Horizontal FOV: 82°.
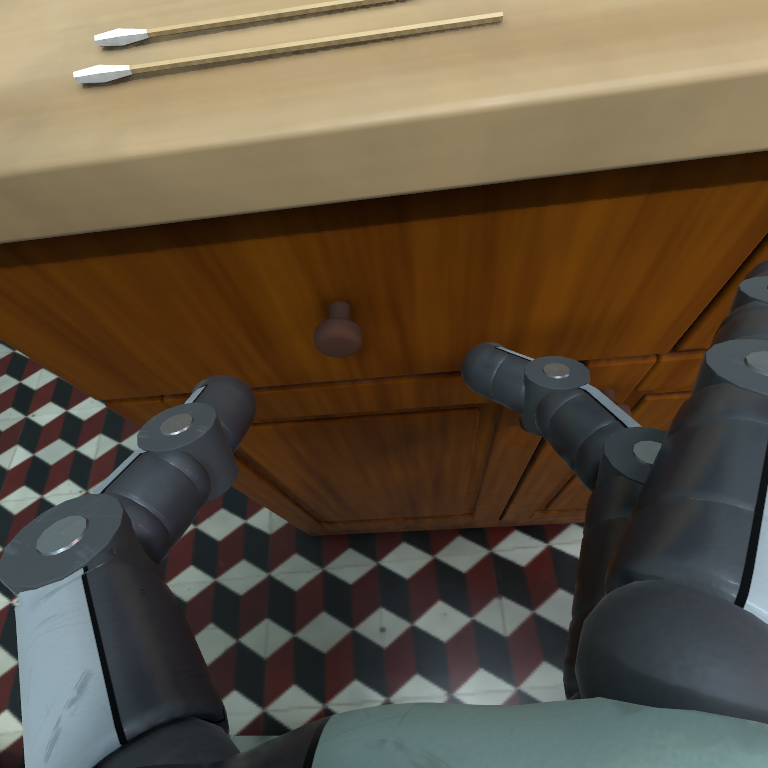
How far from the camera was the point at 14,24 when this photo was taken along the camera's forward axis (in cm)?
18.9

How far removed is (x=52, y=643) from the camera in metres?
0.07

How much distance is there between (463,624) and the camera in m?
0.72

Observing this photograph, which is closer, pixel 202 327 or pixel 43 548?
pixel 43 548

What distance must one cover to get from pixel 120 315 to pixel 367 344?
5.16 inches

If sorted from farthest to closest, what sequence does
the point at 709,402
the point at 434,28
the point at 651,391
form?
1. the point at 651,391
2. the point at 434,28
3. the point at 709,402

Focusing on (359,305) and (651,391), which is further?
(651,391)

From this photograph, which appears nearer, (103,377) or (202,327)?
(202,327)

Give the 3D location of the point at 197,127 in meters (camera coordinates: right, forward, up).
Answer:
(-0.057, 0.133, 0.078)

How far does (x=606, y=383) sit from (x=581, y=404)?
0.23m

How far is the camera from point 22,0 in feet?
0.66

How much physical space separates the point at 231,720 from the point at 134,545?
81.5 centimetres

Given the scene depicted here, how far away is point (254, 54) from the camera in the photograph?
0.15 meters

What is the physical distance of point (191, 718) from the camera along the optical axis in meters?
0.06

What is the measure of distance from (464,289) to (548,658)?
70.3 cm

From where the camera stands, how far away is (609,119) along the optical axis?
4.98 inches

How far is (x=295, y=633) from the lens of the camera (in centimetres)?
74.6

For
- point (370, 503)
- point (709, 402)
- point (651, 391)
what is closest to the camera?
point (709, 402)

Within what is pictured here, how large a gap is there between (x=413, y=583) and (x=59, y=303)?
2.289ft

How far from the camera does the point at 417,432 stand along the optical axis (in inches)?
15.04

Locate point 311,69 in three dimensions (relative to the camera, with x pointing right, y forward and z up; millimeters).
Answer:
(-23, 141, 101)

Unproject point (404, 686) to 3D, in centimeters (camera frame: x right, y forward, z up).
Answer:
(3.2, 69.2, -47.6)

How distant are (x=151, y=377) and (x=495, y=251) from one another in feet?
0.74
